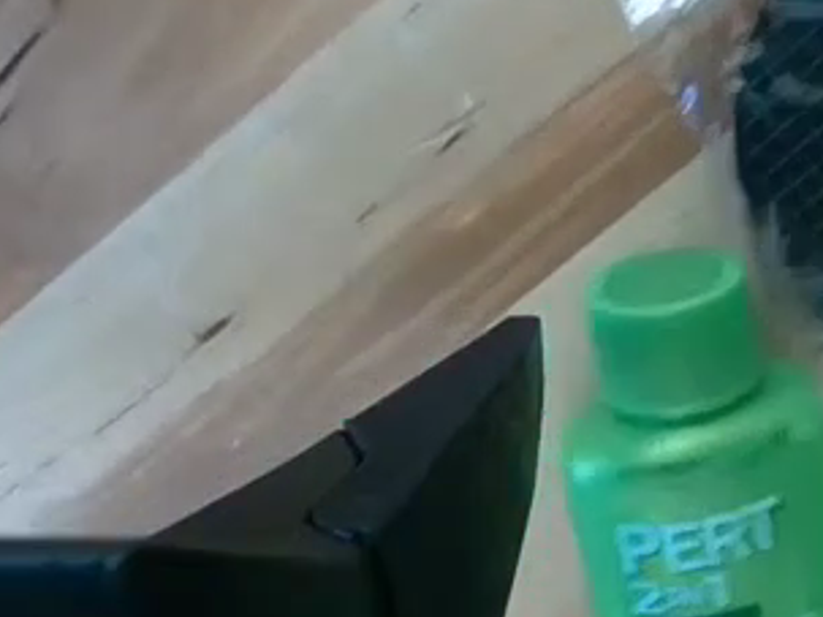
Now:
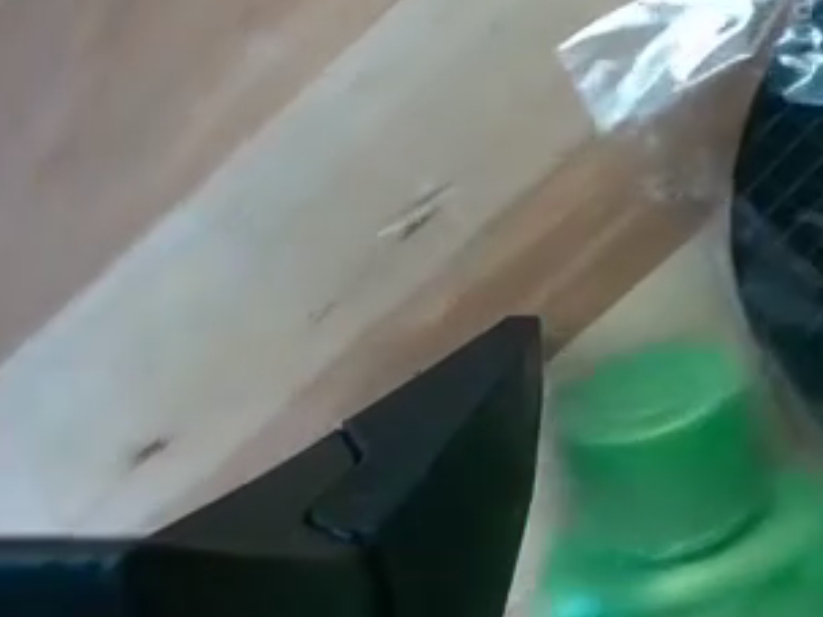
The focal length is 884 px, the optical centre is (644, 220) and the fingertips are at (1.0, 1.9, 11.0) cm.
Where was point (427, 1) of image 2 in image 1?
out of view
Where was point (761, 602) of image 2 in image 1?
[759, 458]
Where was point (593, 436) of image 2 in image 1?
[616, 307]
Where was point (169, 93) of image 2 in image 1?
[245, 15]
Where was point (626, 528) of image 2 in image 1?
[641, 390]
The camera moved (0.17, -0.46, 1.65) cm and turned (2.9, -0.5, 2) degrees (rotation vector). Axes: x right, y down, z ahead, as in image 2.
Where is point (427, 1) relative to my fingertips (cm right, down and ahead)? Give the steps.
Match in image 1: out of view, so can't triangulate
Estimated depth ~ 9.8 cm
Right of the camera = (x - centre x) * depth / focal length = (427 - 644) * 9.8 / 884 = -2.4 cm
Down from the camera = (y - centre y) * depth / focal length = (1 - 220) * 9.8 / 884 = -2.4 cm
Offset = (right, down, depth) - fingertips = (-2.4, -2.4, 9.8) - (1.0, 1.9, 11.0) = (-3.4, -4.3, -1.2) cm
If I closed now, would that point be between the fingertips? no
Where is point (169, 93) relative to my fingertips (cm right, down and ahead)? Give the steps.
Match in image 1: (245, 15)
Lens distortion: small
With the camera's turn undone = (245, 15) rotated by (-2.9, 0.5, -2) degrees = (252, 76)
Shift in x = 252 - 169 = 83 px
Pixels from centre = 252 - 644 = -392 px
Depth = (focal length * move right - pixels from centre * move ahead) / shift = (884 * 0.17 - (-392) * 1.65) / 83 = (150.28 - (-646.8)) / 83 = 797.08 / 83 = 9.6 cm
Right of the camera = (x - centre x) * depth / focal length = (169 - 644) * 9.6 / 884 = -5.2 cm
Down from the camera = (y - centre y) * depth / focal length = (93 - 220) * 9.6 / 884 = -1.4 cm
Offset = (right, down, depth) - fingertips = (-5.2, -1.4, 9.6) - (1.0, 1.9, 11.0) = (-6.2, -3.3, -1.4) cm
If I closed now, would that point be between the fingertips? no
